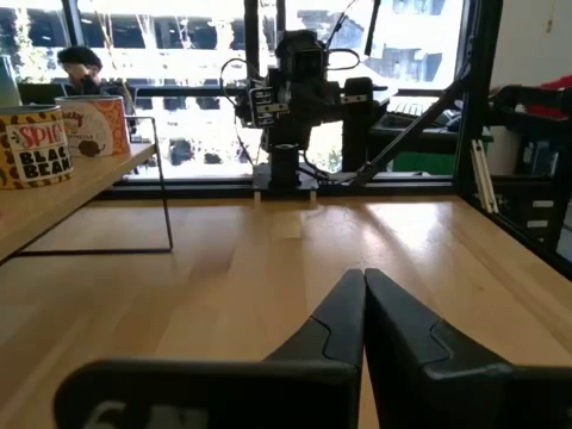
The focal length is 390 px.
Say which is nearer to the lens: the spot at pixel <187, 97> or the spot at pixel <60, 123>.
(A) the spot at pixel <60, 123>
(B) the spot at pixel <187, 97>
A
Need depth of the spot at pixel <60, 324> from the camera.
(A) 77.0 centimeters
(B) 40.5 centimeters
B
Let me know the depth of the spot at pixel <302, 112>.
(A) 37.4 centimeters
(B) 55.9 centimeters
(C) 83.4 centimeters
B
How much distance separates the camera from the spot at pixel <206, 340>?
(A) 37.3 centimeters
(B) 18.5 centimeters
A
